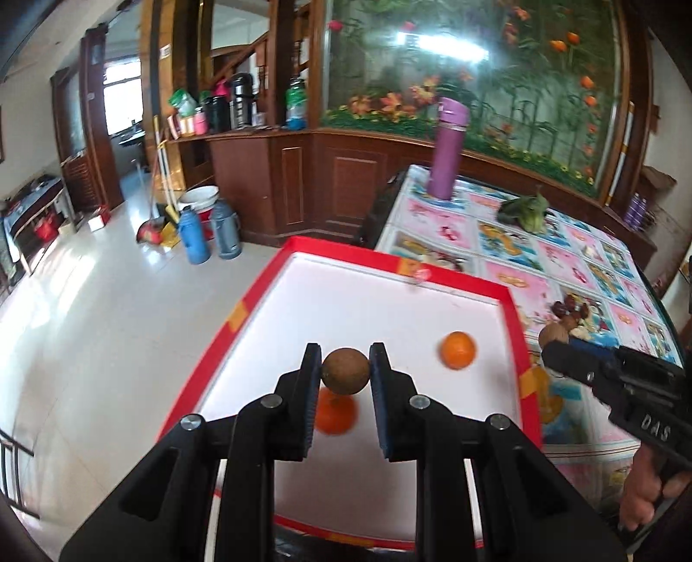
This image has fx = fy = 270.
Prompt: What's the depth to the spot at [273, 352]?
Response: 0.211m.

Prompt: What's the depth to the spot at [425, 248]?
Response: 0.372m.

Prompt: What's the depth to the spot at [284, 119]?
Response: 1.271m.

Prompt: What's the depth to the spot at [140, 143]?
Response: 2.522m.

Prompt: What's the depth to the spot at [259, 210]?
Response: 1.509m.

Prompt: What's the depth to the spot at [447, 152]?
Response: 0.471m.

